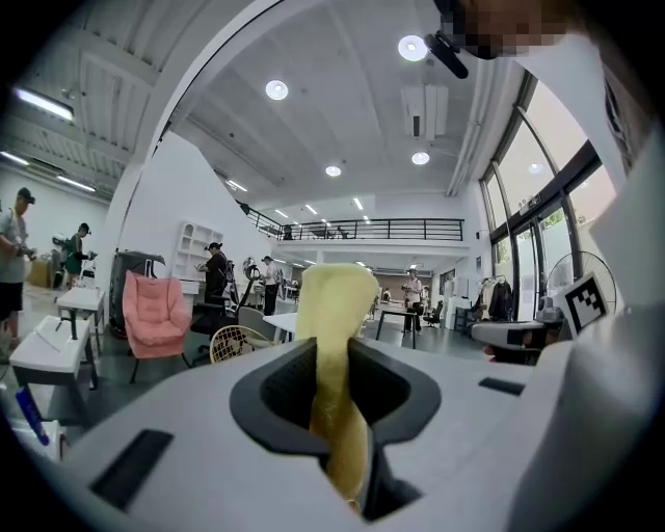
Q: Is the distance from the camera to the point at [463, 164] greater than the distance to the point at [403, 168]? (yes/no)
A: No
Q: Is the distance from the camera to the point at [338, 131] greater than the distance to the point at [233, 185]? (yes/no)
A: No
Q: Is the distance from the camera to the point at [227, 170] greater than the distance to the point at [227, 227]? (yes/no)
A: Yes
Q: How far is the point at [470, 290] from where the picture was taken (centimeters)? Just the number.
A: 390
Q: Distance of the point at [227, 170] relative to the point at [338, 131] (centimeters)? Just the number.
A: 537
